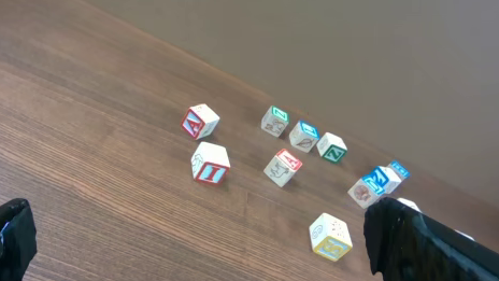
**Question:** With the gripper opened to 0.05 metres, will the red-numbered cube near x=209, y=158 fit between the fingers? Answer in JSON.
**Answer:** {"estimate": true}

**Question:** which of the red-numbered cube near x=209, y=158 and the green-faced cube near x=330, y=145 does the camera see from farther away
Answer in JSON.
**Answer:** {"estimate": "green-faced cube"}

